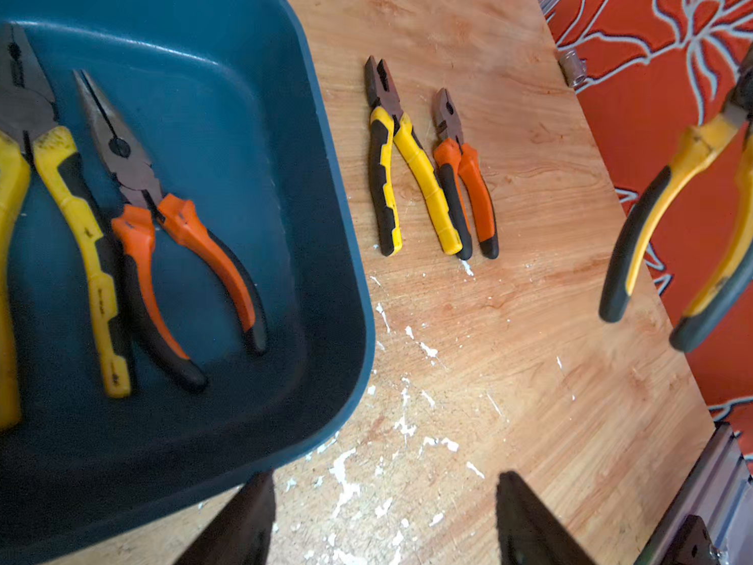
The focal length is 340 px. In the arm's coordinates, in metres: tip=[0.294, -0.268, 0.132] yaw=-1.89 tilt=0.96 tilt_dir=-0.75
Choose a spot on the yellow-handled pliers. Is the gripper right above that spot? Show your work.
Yellow-handled pliers: pixel (22, 140)
Going straight down, the gripper lands at: (272, 464)
Gap right in the picture ≈ -0.132 m
Gap up in the picture ≈ 0.131 m
Picture right, in the arm's axes = (cos(yaw), sin(yaw)) = (cos(-1.89), sin(-1.89)) = (-0.314, -0.949)
Picture up, in the arm's axes = (-sin(yaw), cos(yaw)) = (0.949, -0.314)
Move = gap right × picture right + gap up × picture up = -0.132 × (-0.314, -0.949) + 0.131 × (0.949, -0.314) = (0.166, 0.084) m
Target = tip + move = (0.294, -0.268) + (0.166, 0.084) = (0.460, -0.184) m
Distance to move = √(0.166² + 0.084²) = 0.186 m
Lined up (within 0.02 m)? 0.186 ≥ 0.02, so no
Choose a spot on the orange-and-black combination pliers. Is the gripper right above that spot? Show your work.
Orange-and-black combination pliers: pixel (454, 155)
Going straight down, the gripper lands at: (272, 464)
Gap right in the picture ≈ 0.134 m
Gap up in the picture ≈ 0.239 m
Picture right, in the arm's axes = (cos(yaw), sin(yaw)) = (cos(-1.89), sin(-1.89)) = (-0.314, -0.949)
Picture up, in the arm's axes = (-sin(yaw), cos(yaw)) = (0.949, -0.314)
Move = gap right × picture right + gap up × picture up = 0.134 × (-0.314, -0.949) + 0.239 × (0.949, -0.314) = (0.185, -0.202) m
Target = tip + move = (0.294, -0.268) + (0.185, -0.202) = (0.479, -0.470) m
Distance to move = √(0.185² + (-0.202)²) = 0.274 m
Lined up (within 0.02 m)? 0.274 ≥ 0.02, so no
